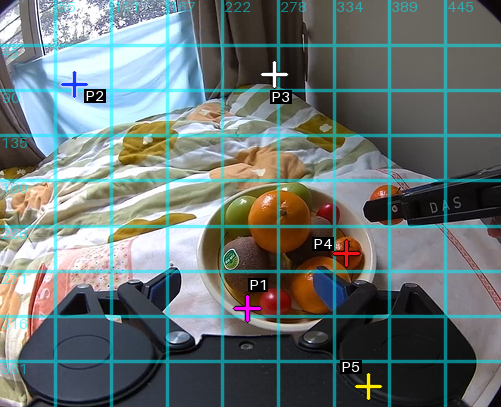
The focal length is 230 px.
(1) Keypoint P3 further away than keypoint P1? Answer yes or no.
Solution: Yes.
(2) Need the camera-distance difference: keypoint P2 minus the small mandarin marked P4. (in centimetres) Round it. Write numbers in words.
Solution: Sixty-nine centimetres.
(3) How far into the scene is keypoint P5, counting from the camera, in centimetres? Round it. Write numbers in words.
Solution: Four centimetres.
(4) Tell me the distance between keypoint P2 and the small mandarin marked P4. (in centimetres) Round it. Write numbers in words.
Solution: One hundred fifty-five centimetres.
